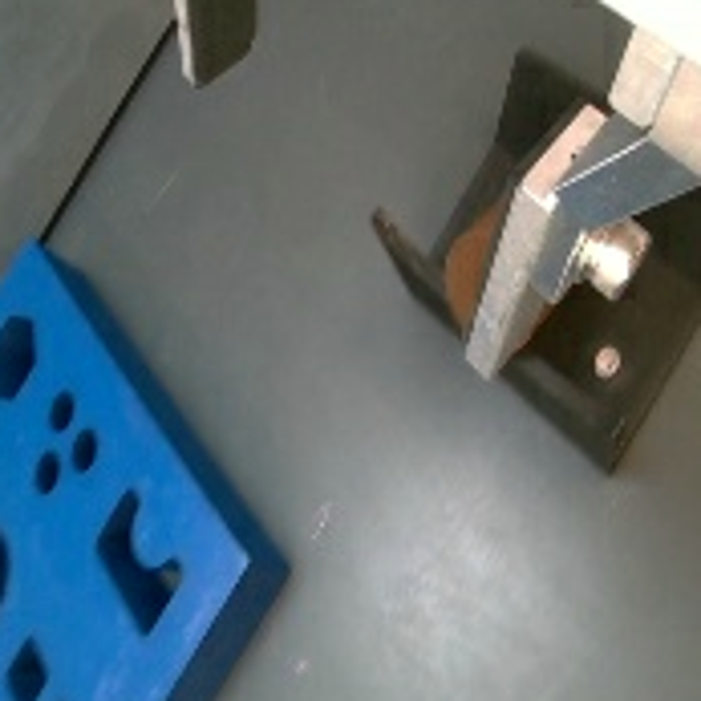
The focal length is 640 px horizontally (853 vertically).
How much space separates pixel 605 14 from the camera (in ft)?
1.155

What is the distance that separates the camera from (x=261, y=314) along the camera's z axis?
38.4 cm

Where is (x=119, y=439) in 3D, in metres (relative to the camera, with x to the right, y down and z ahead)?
(-0.125, 0.036, 0.337)

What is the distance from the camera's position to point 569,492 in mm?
307

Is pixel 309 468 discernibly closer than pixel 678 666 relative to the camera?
No

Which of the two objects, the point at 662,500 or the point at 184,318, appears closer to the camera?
the point at 662,500

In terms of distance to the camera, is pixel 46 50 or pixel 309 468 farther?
pixel 46 50

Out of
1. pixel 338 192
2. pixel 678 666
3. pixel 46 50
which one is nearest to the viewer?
pixel 678 666

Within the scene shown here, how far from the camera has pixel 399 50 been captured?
390 millimetres

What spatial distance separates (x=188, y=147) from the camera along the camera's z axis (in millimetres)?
432

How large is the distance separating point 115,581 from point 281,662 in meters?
0.092

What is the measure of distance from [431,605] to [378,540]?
35mm

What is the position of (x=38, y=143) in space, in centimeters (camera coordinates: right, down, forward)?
(-22.8, -11.3, 44.0)

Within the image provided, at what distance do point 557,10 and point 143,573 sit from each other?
0.332 meters

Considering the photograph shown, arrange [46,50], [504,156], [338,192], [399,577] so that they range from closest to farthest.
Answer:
[399,577] → [504,156] → [338,192] → [46,50]

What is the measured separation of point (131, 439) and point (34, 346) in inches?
4.96

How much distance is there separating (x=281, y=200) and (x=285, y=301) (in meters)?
0.052

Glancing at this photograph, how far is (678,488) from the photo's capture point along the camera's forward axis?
29.3 cm

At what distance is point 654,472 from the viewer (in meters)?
0.297

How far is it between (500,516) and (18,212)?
367mm

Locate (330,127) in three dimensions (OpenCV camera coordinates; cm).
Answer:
(-1.3, -10.6, 39.6)

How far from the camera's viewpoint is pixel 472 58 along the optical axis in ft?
1.221

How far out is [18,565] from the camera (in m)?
0.342
